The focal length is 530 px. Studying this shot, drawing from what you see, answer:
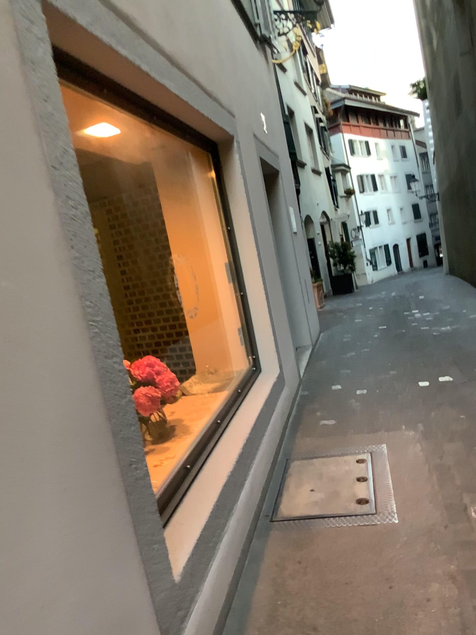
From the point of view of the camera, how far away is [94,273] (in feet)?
4.66

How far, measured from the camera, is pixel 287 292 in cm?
489

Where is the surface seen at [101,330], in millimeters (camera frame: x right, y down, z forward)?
(-363, 52, 1409)

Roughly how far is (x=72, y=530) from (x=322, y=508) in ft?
5.53

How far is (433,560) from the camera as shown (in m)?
2.03

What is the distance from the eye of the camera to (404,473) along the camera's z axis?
2742 mm

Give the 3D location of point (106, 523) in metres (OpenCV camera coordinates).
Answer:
(-0.32, 0.51, 1.27)

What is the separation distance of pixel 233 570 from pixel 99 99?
195 cm

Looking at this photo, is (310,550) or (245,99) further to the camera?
(245,99)

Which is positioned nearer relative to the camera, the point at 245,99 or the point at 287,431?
the point at 287,431

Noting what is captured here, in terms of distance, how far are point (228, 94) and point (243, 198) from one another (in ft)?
2.49

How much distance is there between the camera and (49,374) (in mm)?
1148

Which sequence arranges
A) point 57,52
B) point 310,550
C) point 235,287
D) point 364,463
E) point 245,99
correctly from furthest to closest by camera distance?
point 245,99 > point 235,287 > point 364,463 > point 310,550 > point 57,52

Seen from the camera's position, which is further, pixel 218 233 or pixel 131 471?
pixel 218 233

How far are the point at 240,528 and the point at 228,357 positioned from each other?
175 cm

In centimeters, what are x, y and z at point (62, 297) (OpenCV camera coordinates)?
(-42, -3, 125)

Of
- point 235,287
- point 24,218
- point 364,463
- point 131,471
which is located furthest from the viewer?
point 235,287

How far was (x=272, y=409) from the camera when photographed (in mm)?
3410

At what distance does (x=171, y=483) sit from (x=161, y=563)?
663 millimetres

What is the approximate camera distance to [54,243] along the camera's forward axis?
1258mm

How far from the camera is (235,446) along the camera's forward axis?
2623 millimetres

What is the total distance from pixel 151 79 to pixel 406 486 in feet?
7.35

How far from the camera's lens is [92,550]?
119 cm
